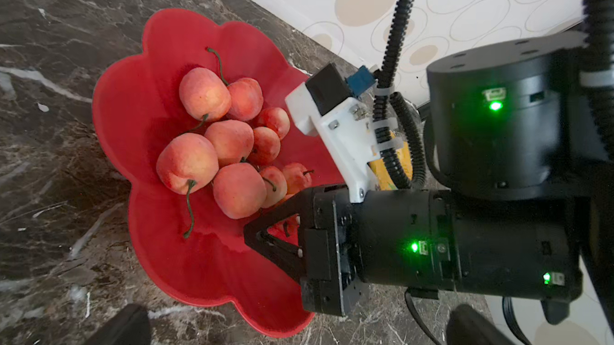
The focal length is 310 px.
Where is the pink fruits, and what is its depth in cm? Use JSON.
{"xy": [228, 143], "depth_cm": 24.8}
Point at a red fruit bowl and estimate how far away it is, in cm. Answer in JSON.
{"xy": [147, 87], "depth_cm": 21.9}
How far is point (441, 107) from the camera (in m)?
0.14
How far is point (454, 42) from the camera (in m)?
0.63
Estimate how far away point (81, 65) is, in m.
0.23
